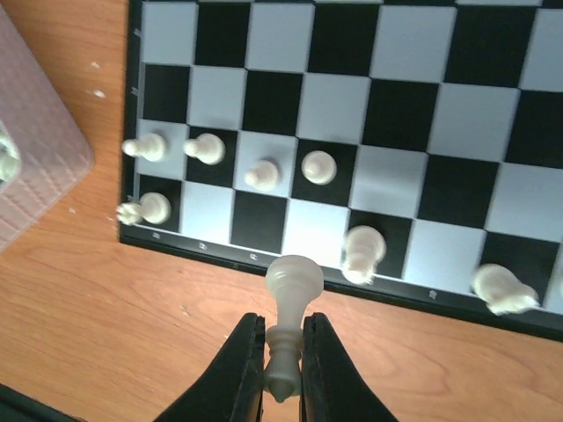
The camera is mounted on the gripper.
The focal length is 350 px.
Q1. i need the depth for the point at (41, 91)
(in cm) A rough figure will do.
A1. about 22 cm

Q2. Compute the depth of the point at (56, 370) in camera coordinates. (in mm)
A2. about 275 mm

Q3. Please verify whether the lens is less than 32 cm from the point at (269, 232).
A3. yes

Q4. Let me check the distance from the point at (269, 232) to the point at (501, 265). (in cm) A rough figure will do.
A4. about 11 cm

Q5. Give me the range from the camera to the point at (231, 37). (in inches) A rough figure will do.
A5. about 7 in

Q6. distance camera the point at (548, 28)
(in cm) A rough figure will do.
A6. about 14 cm

